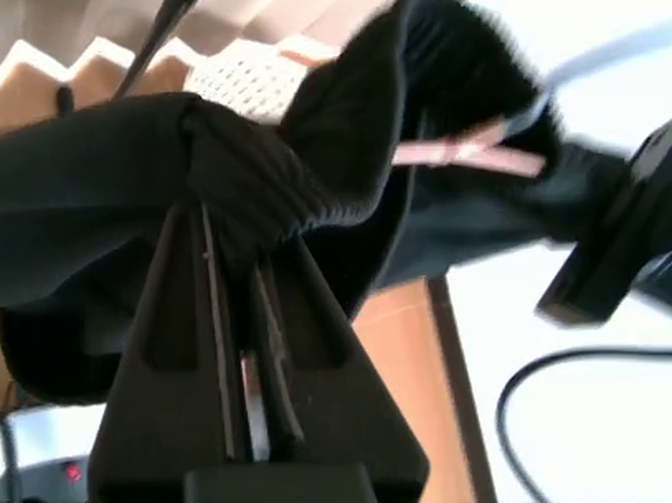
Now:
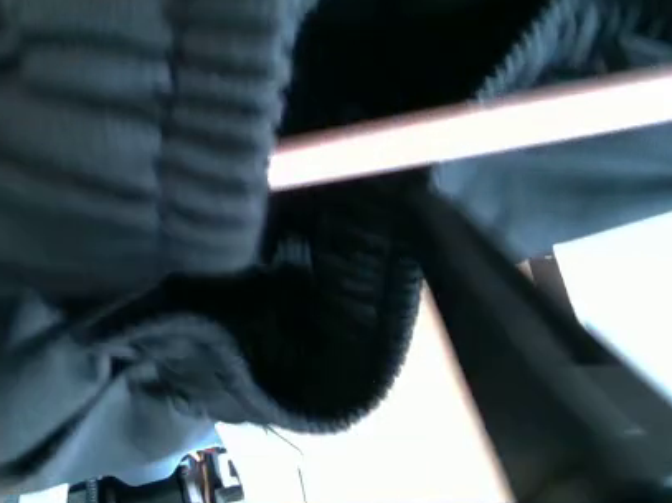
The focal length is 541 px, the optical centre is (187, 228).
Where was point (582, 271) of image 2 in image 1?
[476, 316]
